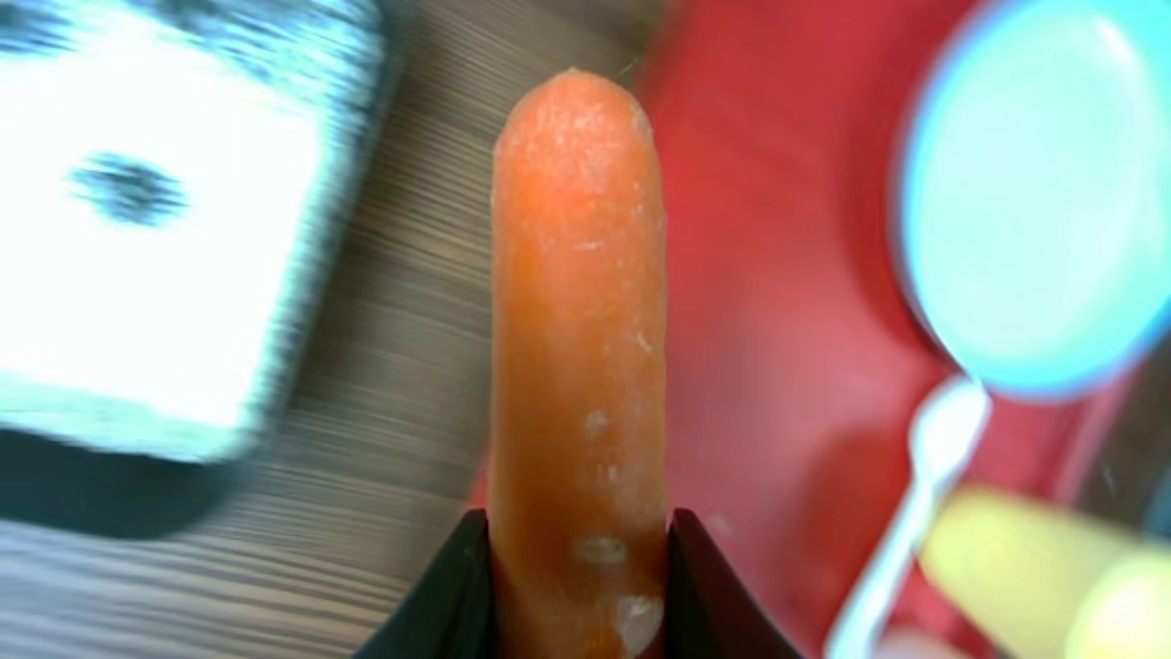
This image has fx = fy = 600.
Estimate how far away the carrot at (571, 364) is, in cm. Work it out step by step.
True size ≈ 2.2 cm
Endpoints: (494, 364), (663, 364)
Apparent size = 663 - 494 = 169 px
Distance from the camera = focal length · true size / apparent size = 600 · 2.2 / 169 = 7.8 cm
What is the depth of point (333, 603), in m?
0.23
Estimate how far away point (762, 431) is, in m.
0.26
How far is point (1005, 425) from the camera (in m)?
0.31
